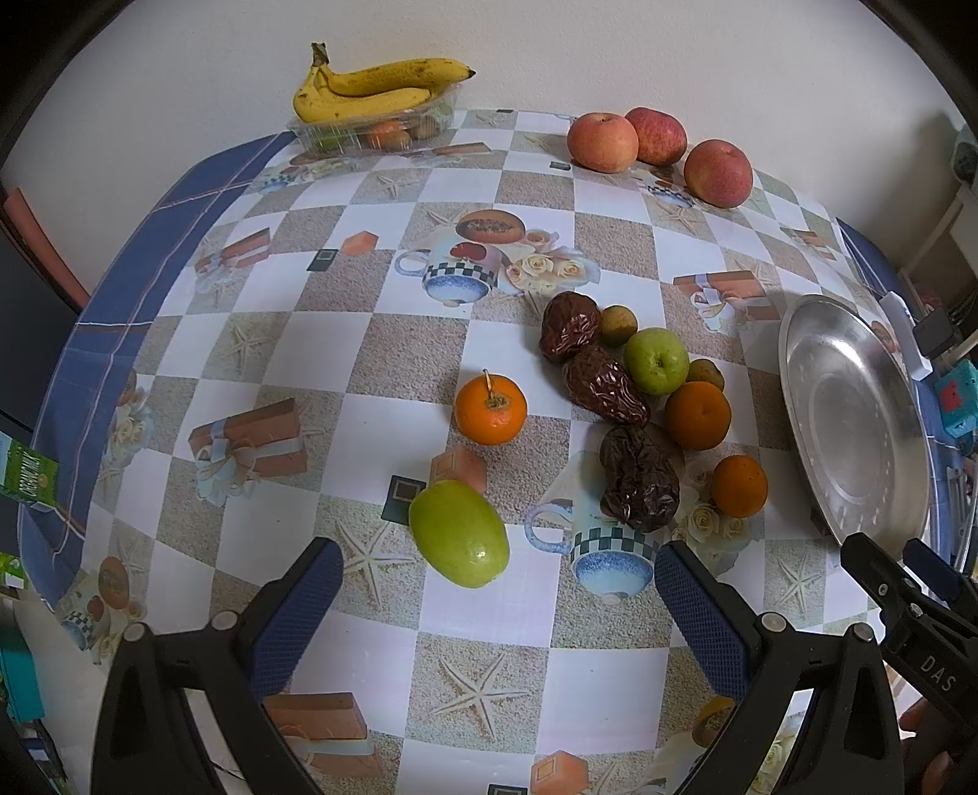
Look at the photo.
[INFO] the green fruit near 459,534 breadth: 4.9 cm
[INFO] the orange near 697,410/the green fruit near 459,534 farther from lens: the orange
